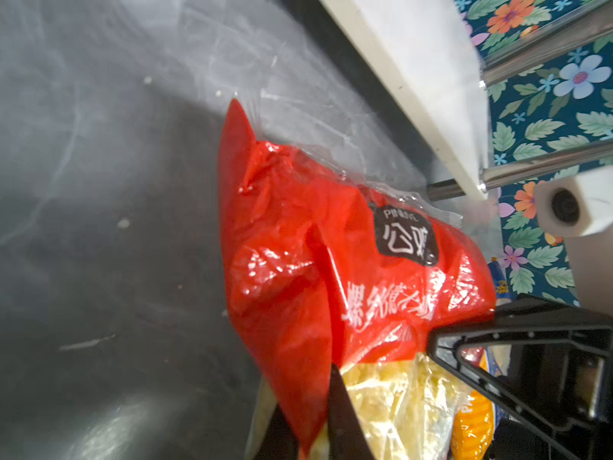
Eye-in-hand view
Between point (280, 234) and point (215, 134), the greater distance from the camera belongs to point (215, 134).
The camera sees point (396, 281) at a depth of 4 in.
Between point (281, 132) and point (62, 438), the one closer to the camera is point (62, 438).
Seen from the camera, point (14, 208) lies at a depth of 4 in.
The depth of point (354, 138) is 10 in.
